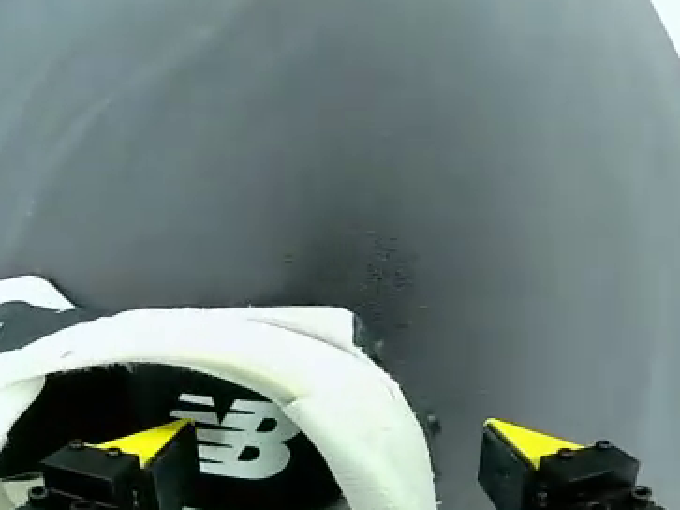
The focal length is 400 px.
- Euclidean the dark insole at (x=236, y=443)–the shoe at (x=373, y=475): 7.3 cm
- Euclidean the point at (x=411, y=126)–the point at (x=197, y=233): 11.5 cm
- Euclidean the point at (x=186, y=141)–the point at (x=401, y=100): 11.0 cm
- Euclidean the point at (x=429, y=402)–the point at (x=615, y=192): 16.9 cm
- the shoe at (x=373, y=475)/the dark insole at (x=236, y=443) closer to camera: The shoe
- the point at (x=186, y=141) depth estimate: 17.8 cm
